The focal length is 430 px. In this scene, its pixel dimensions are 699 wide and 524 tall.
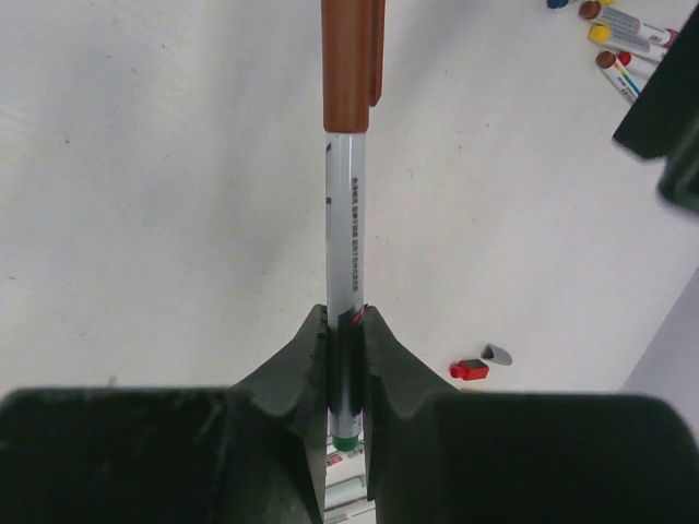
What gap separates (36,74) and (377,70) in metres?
0.135

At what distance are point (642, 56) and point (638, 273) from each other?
0.768ft

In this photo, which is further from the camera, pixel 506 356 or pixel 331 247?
pixel 506 356

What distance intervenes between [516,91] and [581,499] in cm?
28.9

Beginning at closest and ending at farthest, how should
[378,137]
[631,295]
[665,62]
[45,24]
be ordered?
[665,62] → [45,24] → [378,137] → [631,295]

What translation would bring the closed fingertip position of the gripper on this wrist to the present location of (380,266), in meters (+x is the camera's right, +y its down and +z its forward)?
(0.020, -0.016, 0.118)

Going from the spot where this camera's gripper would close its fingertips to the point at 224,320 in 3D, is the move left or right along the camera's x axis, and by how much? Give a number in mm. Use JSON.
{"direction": "left", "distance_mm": 66}

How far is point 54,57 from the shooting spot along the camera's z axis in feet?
0.506

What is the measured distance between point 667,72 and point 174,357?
22.8 centimetres

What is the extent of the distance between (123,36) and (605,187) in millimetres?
365

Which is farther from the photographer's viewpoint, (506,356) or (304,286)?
(506,356)

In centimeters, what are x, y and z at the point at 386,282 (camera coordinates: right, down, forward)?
(2.2, 1.1, 27.4)

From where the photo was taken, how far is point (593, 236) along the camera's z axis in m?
0.379

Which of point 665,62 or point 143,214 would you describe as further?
point 143,214

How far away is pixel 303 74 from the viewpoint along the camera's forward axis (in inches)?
7.91

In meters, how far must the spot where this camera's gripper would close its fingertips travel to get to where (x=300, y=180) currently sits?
0.097

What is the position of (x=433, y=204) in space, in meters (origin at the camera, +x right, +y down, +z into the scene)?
(0.052, -0.038, 0.271)

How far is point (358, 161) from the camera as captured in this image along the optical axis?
10.4cm

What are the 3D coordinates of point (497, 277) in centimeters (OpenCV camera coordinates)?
(11.4, 1.0, 33.0)

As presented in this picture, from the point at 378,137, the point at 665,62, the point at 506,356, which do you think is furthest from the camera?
the point at 506,356

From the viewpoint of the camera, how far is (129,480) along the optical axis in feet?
0.099

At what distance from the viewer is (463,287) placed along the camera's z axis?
0.313m

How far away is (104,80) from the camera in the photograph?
16.4 cm

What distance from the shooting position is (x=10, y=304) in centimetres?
17.4

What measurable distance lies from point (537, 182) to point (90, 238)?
0.947ft

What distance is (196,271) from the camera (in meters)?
0.209

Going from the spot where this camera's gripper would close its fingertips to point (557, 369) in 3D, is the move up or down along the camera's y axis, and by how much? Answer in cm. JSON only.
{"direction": "down", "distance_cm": 9.0}
